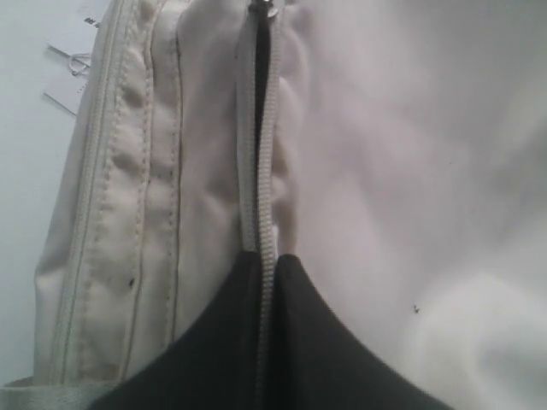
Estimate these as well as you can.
Between the surface at (20,317) and the surface at (61,127), the object deeper in the scene is the surface at (61,127).
The straight-line distance between the surface at (27,171) and the surface at (99,14) is 13 centimetres.
Between the surface at (91,30) and the surface at (27,171), the one that comes first in depth is the surface at (27,171).
Measured from the camera, the surface at (63,36) is 30 centimetres away.
The actual distance between the surface at (61,127) and the surface at (91,30) is close to 8 centimetres.
The estimated depth of the surface at (57,18) from the camera is 31 centimetres.
Straight-line distance, the surface at (20,317) to the surface at (63,36): 19 centimetres.
